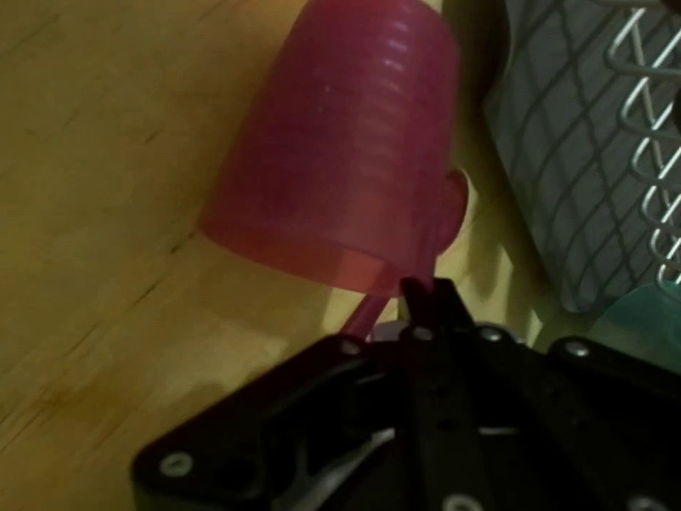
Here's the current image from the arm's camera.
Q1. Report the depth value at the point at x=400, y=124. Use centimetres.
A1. 15.1 cm.

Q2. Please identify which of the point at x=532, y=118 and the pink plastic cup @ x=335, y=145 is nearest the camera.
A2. The pink plastic cup @ x=335, y=145.

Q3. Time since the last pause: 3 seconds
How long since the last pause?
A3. It has been 3 seconds since the last pause.

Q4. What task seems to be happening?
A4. The gripper seems to be picking up or moving a pink plastic cup.

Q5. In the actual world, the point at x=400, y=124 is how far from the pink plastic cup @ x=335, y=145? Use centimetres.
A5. 2.1 cm.

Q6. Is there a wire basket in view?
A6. Yes, part of a metal wire basket is in view.

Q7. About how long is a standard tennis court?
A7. About 24 metres (78 feet)

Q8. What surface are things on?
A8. A light wooden tabletop

